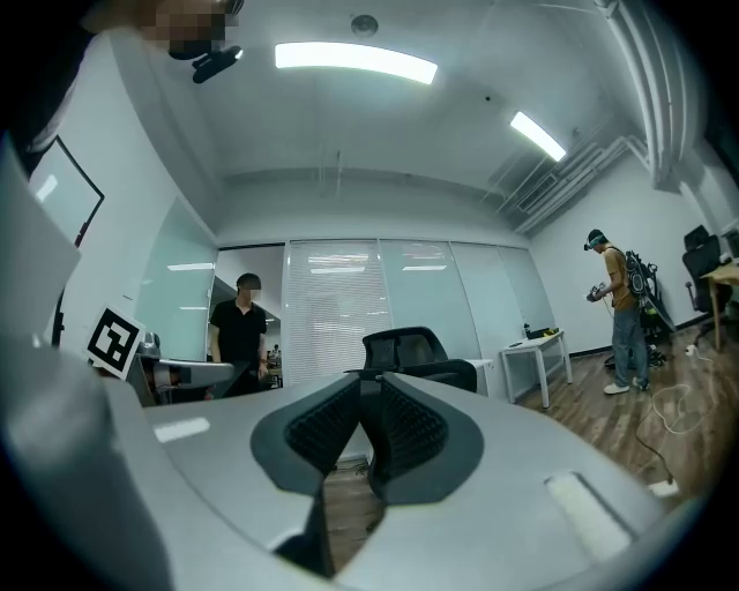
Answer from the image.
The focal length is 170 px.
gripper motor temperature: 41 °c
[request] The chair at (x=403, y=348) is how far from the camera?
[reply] About 2.0 ft from the camera.
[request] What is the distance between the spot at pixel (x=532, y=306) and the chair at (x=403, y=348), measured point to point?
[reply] Estimated: 10.0 ft.
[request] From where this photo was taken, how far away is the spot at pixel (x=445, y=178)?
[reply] I'd estimate 7.6 ft.
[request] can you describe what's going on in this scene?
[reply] it's a fisheye view of an office-like room with glass panels along the back and a wood-look floor. someone in dark clothes stands by the doorway on the left, while another person with a backpack and headgear is on the right holding something. the dark gripper jaws are in front, and part of another person shows at the top left.
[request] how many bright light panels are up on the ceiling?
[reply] two of them
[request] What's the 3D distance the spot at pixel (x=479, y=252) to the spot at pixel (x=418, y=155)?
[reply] 5.5 ft
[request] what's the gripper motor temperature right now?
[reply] the gripper motor is at 41 °c.
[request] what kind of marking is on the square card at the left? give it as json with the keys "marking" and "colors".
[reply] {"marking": "blocky square marker pattern", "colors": ["black", "white"]}
